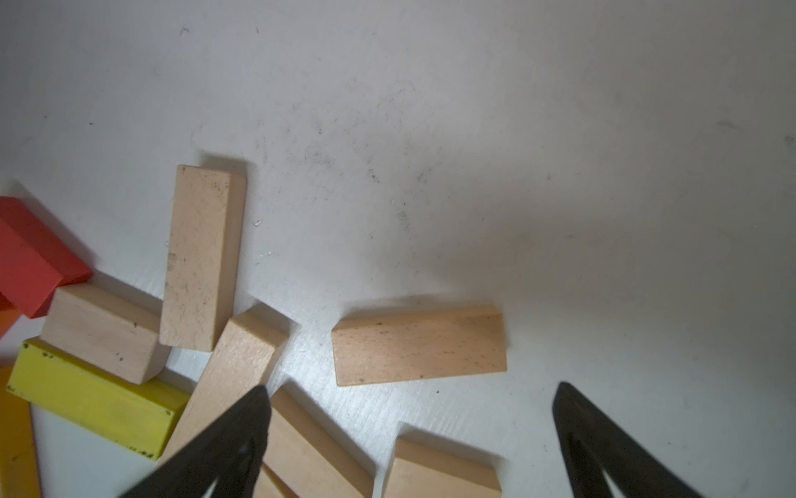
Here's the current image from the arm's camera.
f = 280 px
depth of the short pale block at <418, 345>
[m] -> 0.152 metres
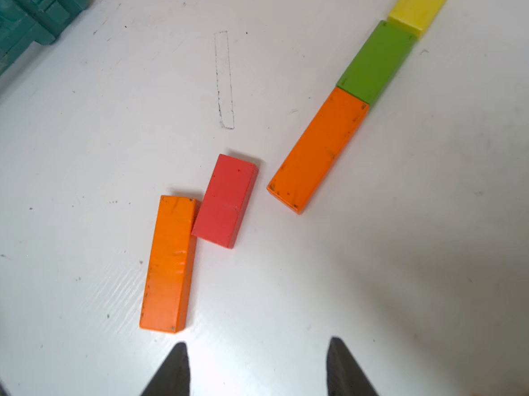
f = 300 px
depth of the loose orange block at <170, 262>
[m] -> 0.216 metres
